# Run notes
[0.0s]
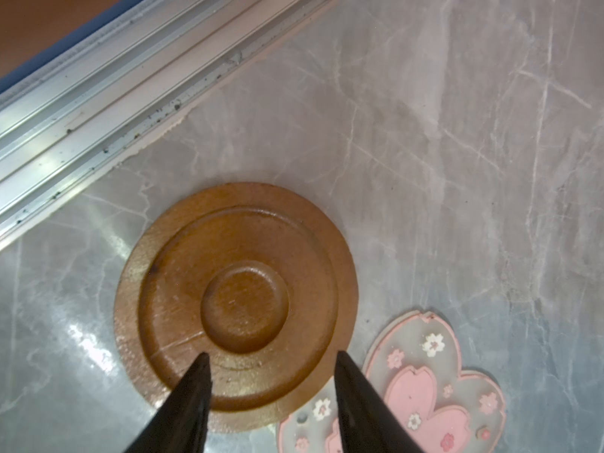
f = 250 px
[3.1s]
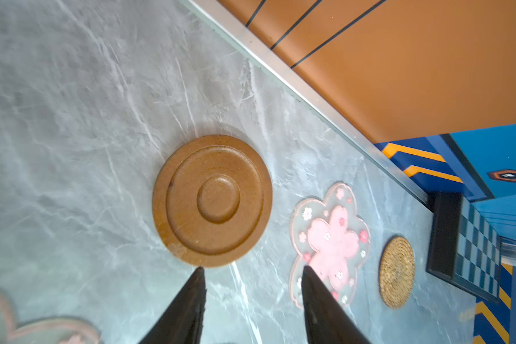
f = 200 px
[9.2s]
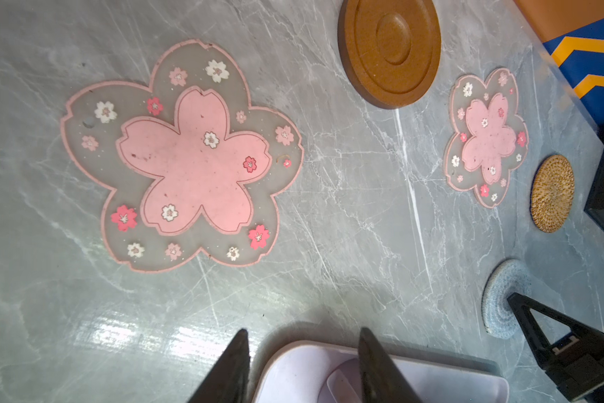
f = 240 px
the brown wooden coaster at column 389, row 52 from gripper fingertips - 236 mm
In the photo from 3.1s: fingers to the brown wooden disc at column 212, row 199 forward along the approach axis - 83 mm
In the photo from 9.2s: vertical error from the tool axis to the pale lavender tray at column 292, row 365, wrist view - Down 129 mm
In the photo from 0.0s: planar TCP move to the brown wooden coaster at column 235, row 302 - Left 16 mm and up 3 mm
